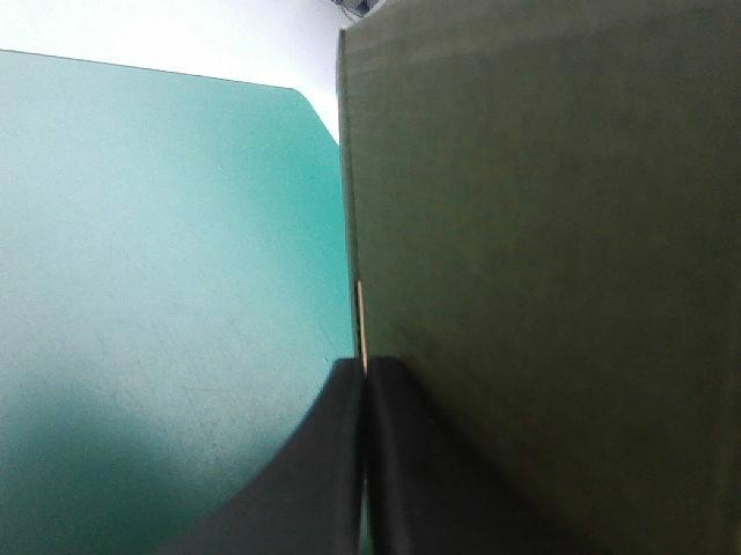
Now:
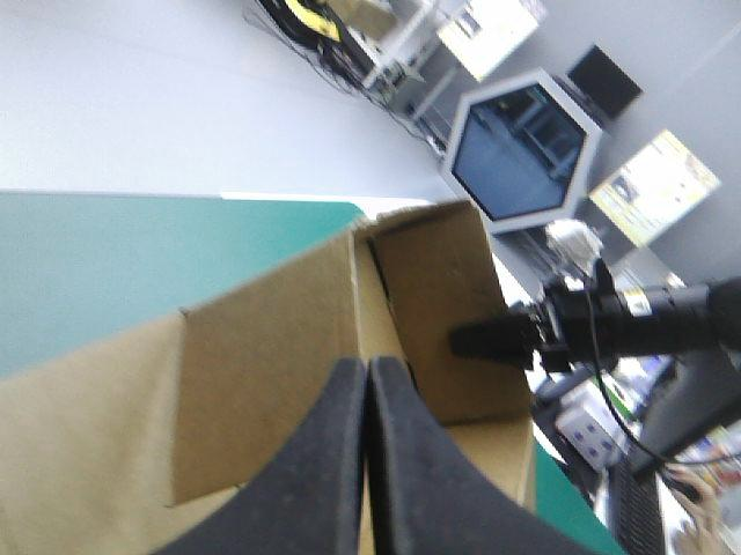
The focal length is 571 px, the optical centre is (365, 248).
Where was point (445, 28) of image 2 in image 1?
out of view
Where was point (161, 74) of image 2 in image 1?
out of view
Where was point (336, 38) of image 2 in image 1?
out of view
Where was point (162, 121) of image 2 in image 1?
out of view
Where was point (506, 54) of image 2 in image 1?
out of view
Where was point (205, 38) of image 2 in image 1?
out of view
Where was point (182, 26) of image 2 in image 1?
out of view
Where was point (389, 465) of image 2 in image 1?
on the gripper
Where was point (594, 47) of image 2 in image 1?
out of view
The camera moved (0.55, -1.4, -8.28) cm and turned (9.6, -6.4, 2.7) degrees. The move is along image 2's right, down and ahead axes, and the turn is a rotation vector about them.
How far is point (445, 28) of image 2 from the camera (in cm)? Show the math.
Match in image 1: out of view, so can't triangulate
Estimated depth ~ 345.2 cm
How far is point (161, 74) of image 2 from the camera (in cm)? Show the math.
Match in image 1: out of view, so can't triangulate
Estimated depth ~ 218.0 cm
